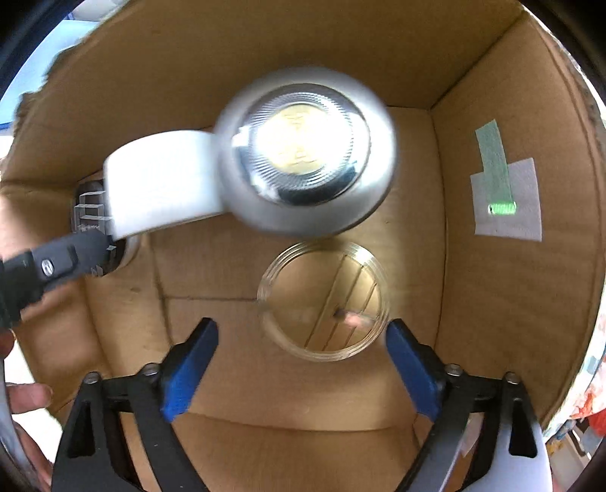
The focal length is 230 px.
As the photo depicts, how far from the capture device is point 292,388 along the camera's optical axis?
15.0 cm

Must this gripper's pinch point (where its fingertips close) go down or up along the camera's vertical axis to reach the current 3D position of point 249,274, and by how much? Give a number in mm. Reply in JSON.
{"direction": "up", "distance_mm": 26}

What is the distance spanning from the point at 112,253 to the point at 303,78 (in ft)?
0.499

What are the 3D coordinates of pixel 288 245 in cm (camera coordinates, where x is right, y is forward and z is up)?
(-0.7, 13.4, 0.7)

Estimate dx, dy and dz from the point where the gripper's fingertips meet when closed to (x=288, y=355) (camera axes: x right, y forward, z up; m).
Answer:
(-0.009, 0.017, -0.029)

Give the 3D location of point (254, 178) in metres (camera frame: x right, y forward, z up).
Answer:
(-0.015, 0.072, 0.026)

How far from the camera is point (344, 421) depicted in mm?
150

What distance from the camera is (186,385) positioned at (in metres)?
0.073

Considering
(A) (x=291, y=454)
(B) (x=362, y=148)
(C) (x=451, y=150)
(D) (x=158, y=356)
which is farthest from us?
(D) (x=158, y=356)

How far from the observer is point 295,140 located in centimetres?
6.8

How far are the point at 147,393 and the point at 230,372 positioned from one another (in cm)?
10.8

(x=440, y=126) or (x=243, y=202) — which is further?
(x=440, y=126)

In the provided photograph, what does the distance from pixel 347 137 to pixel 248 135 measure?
33 millimetres

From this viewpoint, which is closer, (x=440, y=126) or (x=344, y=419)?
(x=440, y=126)

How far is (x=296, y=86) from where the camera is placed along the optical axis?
0.217ft

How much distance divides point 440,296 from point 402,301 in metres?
0.026

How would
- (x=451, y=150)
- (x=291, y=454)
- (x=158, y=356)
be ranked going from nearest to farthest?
(x=451, y=150), (x=291, y=454), (x=158, y=356)

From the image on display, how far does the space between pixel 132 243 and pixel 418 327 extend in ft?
0.669

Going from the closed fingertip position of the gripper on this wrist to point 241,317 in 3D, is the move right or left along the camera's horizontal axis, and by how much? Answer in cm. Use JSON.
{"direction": "left", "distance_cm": 3.9}

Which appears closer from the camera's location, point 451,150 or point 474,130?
point 474,130

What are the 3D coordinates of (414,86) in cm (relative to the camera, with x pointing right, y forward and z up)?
(5.9, 8.6, 8.9)

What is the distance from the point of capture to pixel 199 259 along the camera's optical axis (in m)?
0.142

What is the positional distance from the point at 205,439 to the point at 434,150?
10.69 inches

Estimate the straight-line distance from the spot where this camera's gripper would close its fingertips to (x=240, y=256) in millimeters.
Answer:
54

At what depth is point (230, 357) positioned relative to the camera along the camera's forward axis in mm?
152

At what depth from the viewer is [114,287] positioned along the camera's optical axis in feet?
0.512

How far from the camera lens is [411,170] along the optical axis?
117 mm
